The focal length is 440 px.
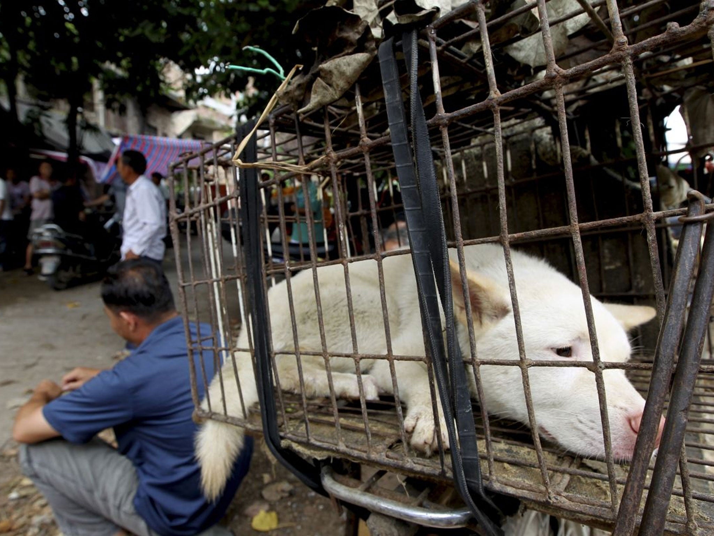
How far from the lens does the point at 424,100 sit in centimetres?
152

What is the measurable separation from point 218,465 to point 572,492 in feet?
4.75

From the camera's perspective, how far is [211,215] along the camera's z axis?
1.93 m

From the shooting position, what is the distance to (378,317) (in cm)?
223

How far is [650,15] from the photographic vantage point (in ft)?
5.19

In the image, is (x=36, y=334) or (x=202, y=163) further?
(x=36, y=334)

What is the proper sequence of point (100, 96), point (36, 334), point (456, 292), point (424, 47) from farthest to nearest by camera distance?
1. point (100, 96)
2. point (36, 334)
3. point (456, 292)
4. point (424, 47)

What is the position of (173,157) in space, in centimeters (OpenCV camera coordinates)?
(-512, -308, 1236)

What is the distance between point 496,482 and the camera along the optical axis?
1.10 metres

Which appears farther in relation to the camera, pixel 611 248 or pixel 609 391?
pixel 611 248

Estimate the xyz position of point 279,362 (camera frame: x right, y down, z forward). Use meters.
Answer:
(-0.40, 0.48, 2.28)

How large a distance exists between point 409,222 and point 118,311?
2.37 meters

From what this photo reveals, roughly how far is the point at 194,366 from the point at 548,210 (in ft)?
7.77

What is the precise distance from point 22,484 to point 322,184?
3.19 m

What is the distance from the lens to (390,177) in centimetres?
310

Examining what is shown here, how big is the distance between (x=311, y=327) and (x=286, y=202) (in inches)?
91.3

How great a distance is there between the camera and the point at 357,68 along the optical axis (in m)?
1.27

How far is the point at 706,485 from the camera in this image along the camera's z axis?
1230 millimetres

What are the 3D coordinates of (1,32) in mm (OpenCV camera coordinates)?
(-6030, -3984, 7500)

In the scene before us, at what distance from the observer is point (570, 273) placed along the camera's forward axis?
2.89 meters

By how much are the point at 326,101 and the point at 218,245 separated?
0.84 m

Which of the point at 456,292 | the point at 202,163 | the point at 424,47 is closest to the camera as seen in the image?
the point at 424,47

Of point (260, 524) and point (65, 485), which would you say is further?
point (260, 524)
